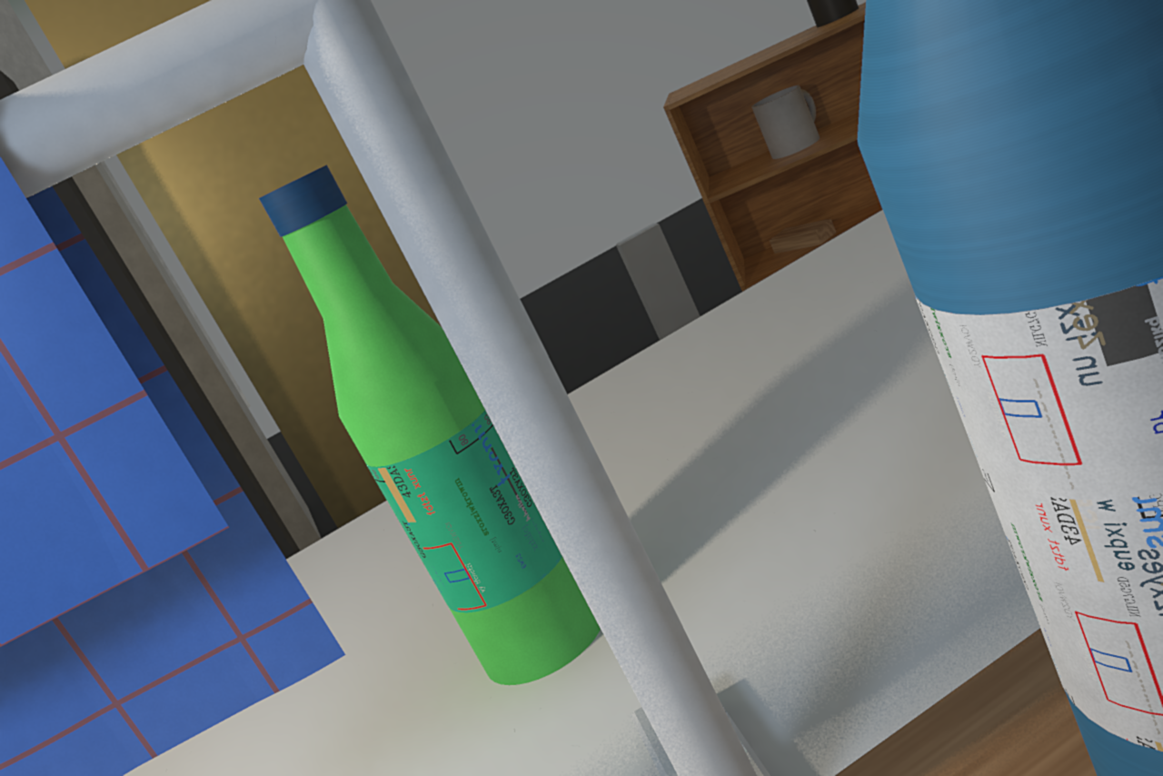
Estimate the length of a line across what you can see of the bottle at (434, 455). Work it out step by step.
Physical size ≈ 23.1 cm
Opposite edges: (291, 182), (549, 673)
Size in the image = √((549 − 291)² + (673 − 182)²) = 555 px
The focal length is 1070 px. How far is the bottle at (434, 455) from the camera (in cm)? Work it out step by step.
Distance = focal length × physical size ÷ size in the image = 1070 × 23.1 ÷ 555 = 44.5 cm
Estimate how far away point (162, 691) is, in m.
0.285
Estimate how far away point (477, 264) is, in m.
0.253
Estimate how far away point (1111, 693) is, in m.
0.239
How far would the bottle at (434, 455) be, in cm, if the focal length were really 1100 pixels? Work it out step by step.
Distance = focal length × physical size ÷ size in the image = 1100 × 23.1 ÷ 555 = 45.8 cm
